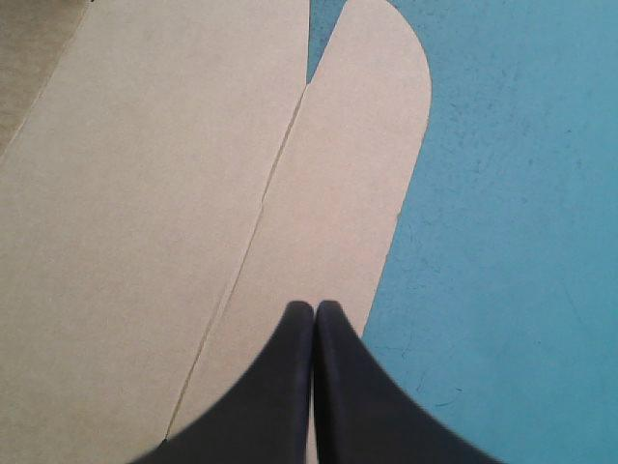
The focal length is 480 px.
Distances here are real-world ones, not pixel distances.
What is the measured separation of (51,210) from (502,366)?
330mm

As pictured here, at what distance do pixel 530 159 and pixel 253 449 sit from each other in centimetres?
36.3

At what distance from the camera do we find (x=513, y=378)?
1.073 feet

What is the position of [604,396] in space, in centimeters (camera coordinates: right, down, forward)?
(20.2, 12.7, 32.7)

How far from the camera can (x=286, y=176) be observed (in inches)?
14.12

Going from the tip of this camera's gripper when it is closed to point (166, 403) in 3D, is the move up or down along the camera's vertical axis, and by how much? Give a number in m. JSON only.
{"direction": "down", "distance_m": 0.091}

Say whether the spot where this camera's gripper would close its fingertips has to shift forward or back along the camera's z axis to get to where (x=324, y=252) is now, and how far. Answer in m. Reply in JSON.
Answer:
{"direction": "forward", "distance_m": 0.220}

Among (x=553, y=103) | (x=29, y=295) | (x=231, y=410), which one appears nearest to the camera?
(x=231, y=410)

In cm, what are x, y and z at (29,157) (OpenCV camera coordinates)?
(-20.1, -3.8, 34.7)

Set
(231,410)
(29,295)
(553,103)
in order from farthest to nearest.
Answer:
(553,103)
(29,295)
(231,410)

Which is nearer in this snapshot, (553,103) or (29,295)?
(29,295)

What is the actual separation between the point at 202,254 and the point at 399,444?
28.4 centimetres

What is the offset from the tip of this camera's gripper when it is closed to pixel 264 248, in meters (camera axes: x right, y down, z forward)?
(-0.033, -0.004, 0.218)

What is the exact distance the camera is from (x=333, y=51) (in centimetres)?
39.0

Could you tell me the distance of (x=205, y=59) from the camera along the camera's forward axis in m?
0.382

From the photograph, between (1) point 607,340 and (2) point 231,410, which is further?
(1) point 607,340

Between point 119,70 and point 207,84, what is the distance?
6.8cm

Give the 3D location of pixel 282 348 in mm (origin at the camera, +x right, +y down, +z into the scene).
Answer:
(-5, 27, 93)

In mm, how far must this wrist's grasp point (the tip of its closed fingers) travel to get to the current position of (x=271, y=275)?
215

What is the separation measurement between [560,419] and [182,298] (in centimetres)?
26.7

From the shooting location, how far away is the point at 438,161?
0.367 metres

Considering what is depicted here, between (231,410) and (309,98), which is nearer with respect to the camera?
(231,410)

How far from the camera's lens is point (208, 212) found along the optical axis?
1.127 ft

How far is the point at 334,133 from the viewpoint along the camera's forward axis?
14.58 inches

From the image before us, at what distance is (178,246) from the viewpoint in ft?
1.100

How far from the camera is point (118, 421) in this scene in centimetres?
30.0

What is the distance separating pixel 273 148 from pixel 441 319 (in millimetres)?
175
